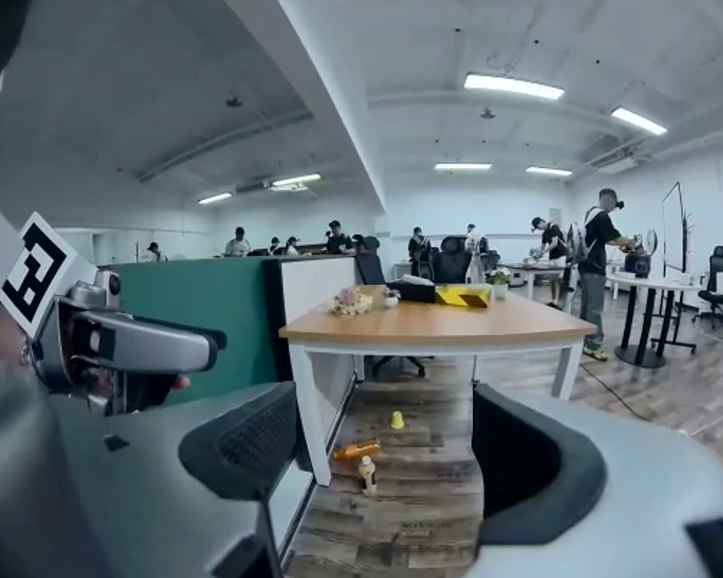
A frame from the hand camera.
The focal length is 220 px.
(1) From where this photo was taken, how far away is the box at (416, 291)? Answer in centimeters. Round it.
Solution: around 96 cm
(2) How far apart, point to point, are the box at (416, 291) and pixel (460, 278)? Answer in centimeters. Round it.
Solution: around 139 cm
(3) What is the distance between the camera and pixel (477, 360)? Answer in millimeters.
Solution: around 1462 mm
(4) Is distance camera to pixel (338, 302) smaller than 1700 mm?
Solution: yes
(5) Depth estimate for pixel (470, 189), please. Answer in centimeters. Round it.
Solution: around 478 cm
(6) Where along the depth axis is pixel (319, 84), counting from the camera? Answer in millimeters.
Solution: around 1102 mm
